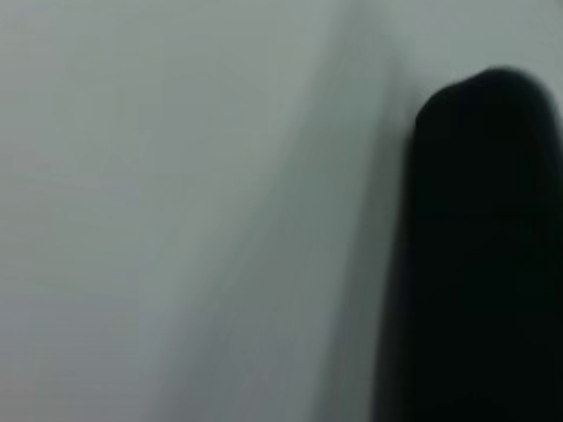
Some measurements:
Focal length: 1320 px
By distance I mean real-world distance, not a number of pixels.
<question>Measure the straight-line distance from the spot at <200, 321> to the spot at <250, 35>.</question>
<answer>Around 5.6cm.</answer>
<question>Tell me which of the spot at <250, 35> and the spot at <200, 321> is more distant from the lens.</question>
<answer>The spot at <250, 35> is more distant.</answer>
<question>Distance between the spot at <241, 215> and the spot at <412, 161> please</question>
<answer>approx 7.0cm</answer>
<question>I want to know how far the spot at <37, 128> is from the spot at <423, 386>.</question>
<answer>Around 10.1cm.</answer>
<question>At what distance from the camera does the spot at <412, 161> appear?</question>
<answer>About 27.1cm from the camera.</answer>
